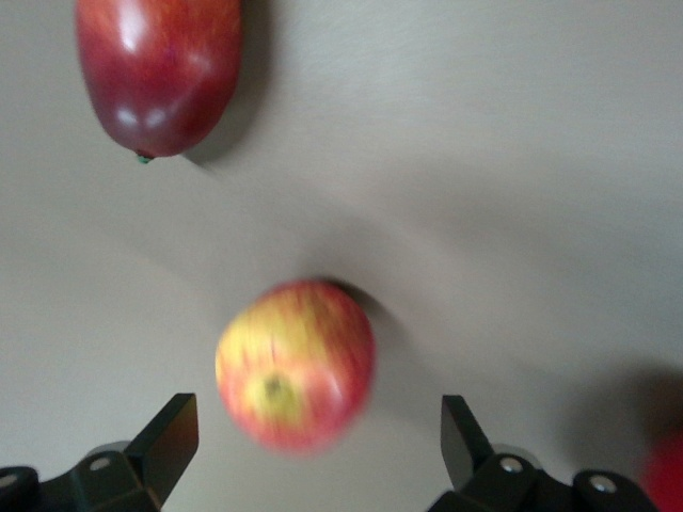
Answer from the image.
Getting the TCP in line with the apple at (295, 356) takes 0.9 cm left and 2.4 cm up.
